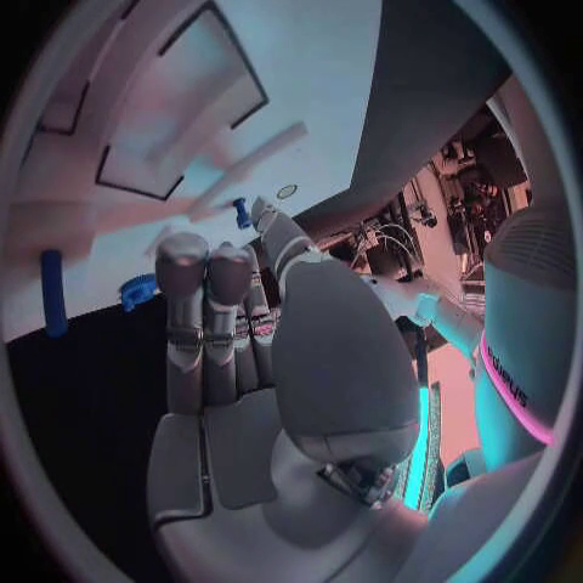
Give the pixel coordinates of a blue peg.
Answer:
(54,293)

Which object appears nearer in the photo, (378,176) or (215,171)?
(215,171)

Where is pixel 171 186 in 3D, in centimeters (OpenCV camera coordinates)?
(-5.8, -4.2, 6.3)

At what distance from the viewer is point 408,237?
52.0 cm

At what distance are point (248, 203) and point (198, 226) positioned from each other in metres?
0.05

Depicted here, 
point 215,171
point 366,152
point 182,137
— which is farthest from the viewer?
point 366,152

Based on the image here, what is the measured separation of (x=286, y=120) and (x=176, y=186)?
0.07m

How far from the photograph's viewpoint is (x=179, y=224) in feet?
0.40

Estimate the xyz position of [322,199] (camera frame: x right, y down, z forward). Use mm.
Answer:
(54, -114, 235)

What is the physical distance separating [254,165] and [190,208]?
5.9cm

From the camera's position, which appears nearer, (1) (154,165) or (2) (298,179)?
(1) (154,165)

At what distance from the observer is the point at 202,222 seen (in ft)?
0.45

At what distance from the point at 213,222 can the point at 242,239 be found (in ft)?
0.31

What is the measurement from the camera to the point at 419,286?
0.40 metres

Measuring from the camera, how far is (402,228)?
516mm

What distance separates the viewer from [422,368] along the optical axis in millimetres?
503

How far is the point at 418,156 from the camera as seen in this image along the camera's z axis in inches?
7.07

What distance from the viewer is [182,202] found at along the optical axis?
0.10m
